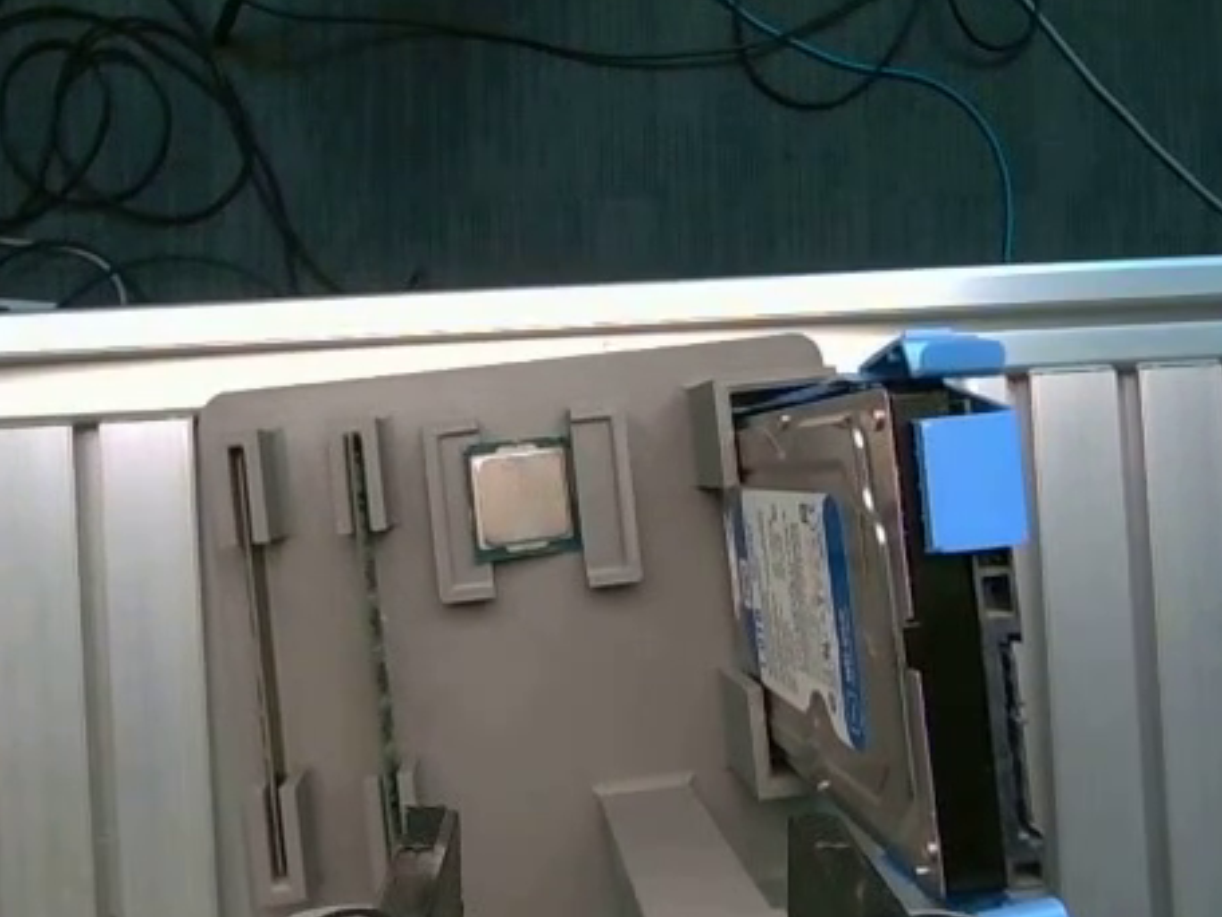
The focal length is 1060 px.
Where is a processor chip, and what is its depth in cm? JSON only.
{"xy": [523, 486], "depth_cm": 34.3}
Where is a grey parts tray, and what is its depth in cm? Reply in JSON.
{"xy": [558, 674], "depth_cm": 35.0}
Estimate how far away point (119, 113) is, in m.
1.197
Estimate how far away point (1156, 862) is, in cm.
36.7
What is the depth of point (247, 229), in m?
1.196
